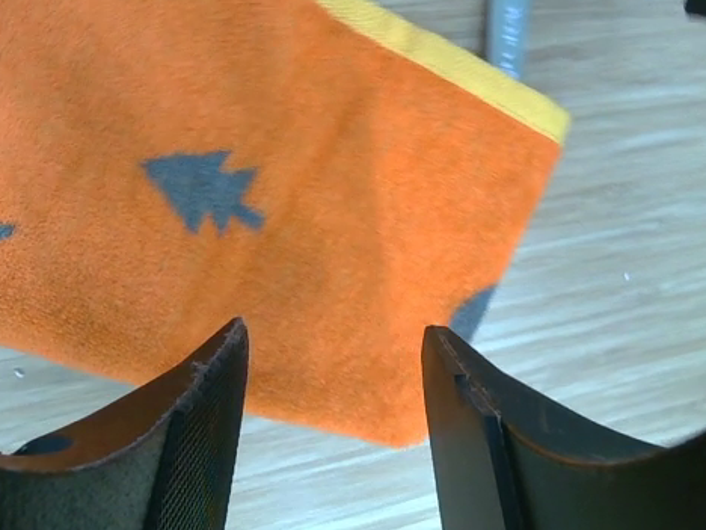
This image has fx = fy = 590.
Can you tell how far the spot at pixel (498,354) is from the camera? About 22.7 centimeters
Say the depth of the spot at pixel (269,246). About 18.4 centimeters
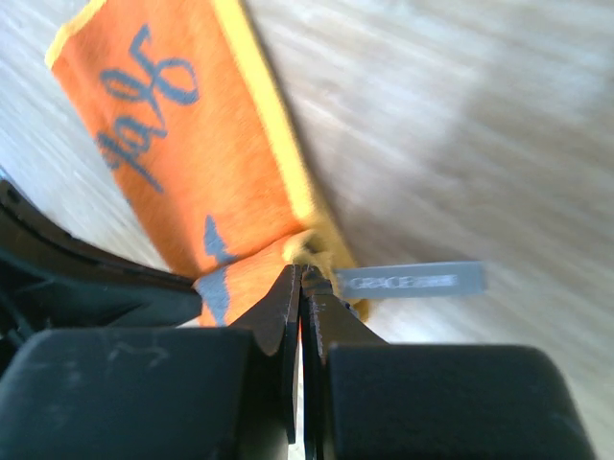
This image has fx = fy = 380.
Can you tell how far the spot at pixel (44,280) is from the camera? About 17.0 centimeters
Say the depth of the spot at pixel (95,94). About 21.7 centimeters
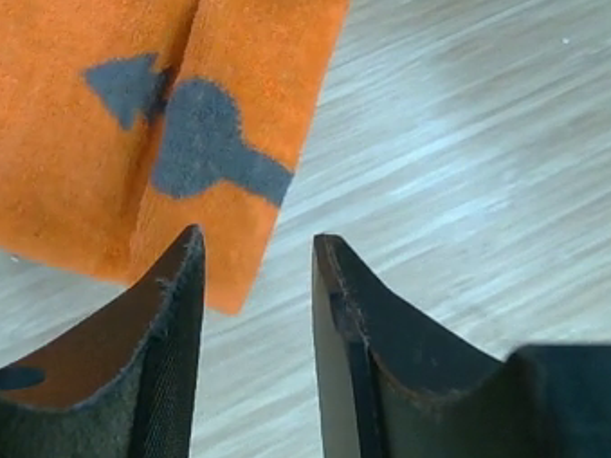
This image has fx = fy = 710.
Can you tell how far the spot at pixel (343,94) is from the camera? About 25.8 centimeters
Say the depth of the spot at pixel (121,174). About 23.3 centimeters
